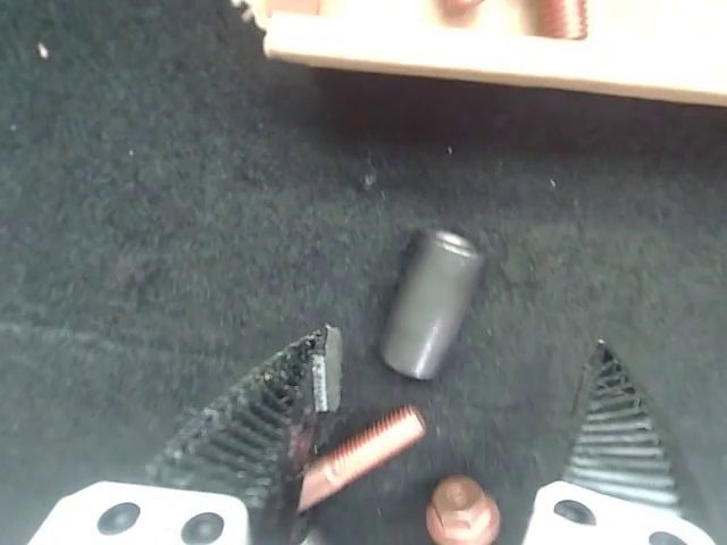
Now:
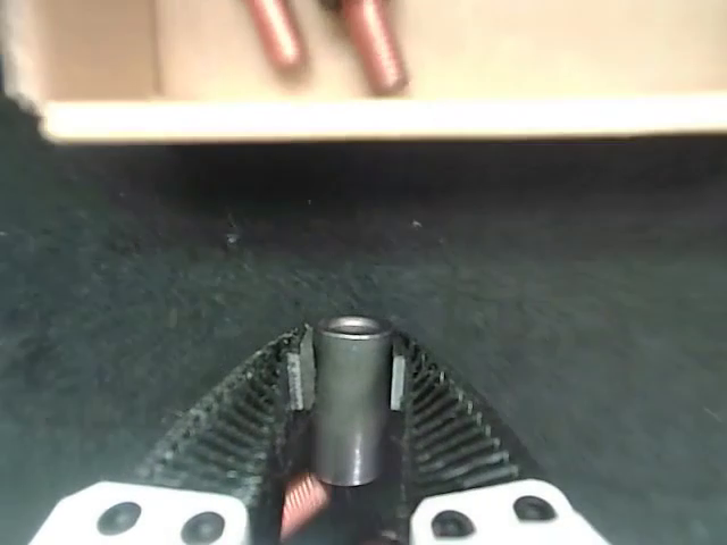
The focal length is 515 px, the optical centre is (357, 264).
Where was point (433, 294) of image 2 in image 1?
[557, 253]
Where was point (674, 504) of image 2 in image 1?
out of view
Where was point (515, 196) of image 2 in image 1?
[653, 166]
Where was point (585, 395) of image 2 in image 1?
[684, 361]
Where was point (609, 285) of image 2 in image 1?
[726, 260]
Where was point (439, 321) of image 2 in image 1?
[558, 280]
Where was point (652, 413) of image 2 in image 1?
out of view
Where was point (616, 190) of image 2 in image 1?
out of view
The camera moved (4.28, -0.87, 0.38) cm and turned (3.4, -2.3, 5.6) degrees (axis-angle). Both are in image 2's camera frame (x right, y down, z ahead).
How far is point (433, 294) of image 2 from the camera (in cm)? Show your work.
Match in image 1: (557, 253)
Lens distortion: small
With the camera's turn undone = (557, 253) rotated by (-3.4, 2.3, -5.6) degrees = (580, 263)
Shift in x = 580 - 433 = 147 px
Pixels from centre = 580 - 357 = 223 px
Depth = (focal length * move right - pixels from centre * move ahead) / shift = (515 * 4.28 - 223 * 0.38) / 147 = (2204.2 - 84.74) / 147 = 2119.46 / 147 = 14.4 cm
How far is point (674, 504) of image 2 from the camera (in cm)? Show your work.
Match in image 1: out of view, so can't triangulate
Estimated depth: about 15.1 cm
